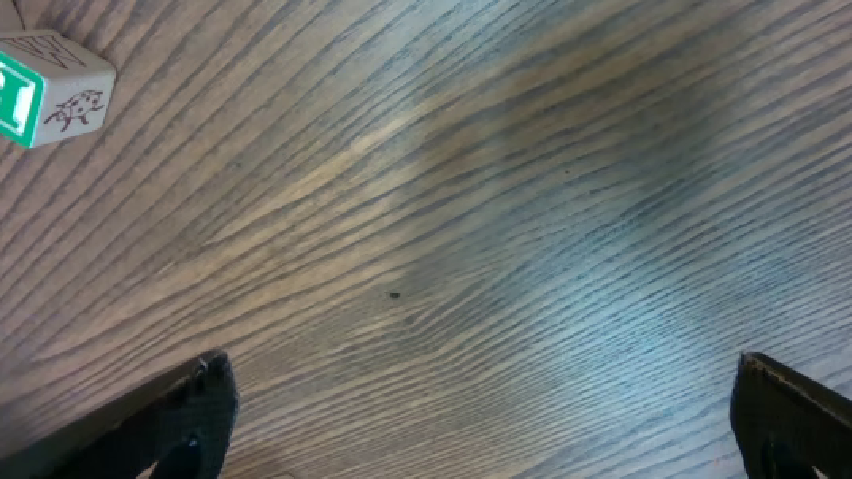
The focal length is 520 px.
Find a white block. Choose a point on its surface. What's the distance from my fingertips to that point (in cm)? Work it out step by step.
Where the fingertips would meet: pixel (480, 380), depth ≈ 9.5 cm
White block: pixel (46, 81), depth ≈ 17.2 cm
Ahead = object depth − fingertip depth = 17.2 − 9.5 = 7.7 cm
Right of the fingertips ≈ -14.7 cm
Down from the fingertips ≈ -7.2 cm
Total distance = √(ahead² + right² + down²) = √(7.7² + (-14.7)² + (-7.2)²) = 18.1 cm
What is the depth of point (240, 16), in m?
0.184
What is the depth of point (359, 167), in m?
0.198
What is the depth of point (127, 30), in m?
0.192
